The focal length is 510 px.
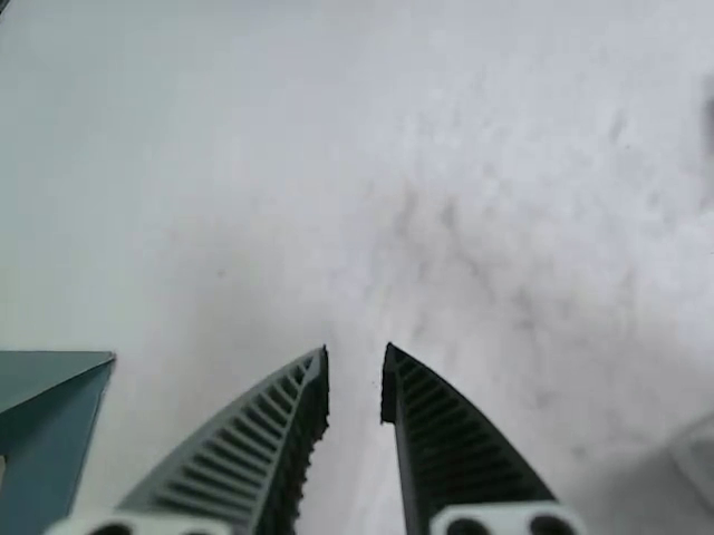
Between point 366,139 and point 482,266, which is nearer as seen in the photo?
point 482,266

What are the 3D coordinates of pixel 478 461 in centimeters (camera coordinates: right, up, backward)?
(2.3, -3.4, -8.7)

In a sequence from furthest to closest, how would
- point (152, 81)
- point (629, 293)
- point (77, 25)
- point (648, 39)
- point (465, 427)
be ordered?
point (77, 25) > point (152, 81) > point (648, 39) > point (629, 293) > point (465, 427)

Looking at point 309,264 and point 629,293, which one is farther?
point 309,264

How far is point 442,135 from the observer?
20.7 centimetres

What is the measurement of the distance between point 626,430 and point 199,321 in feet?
0.505

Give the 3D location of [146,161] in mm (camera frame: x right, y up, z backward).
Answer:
(-94, 48, -241)

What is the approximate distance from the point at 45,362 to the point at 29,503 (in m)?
0.052

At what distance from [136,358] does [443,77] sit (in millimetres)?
172

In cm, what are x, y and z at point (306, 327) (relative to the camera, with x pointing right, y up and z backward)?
(-1.5, -2.5, -19.1)

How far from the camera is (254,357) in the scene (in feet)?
0.628

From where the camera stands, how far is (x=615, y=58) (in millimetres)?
198

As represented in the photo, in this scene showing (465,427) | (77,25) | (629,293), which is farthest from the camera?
(77,25)

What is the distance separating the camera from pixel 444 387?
0.110 meters

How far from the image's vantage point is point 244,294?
0.202 meters

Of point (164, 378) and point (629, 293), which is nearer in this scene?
point (629, 293)

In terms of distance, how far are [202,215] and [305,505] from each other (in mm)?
124

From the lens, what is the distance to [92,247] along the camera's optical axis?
230 mm

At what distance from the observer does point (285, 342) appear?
191 millimetres

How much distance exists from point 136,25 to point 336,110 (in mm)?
136

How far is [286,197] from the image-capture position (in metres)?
0.215

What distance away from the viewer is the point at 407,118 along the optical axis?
0.214m

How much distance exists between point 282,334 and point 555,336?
0.096 meters
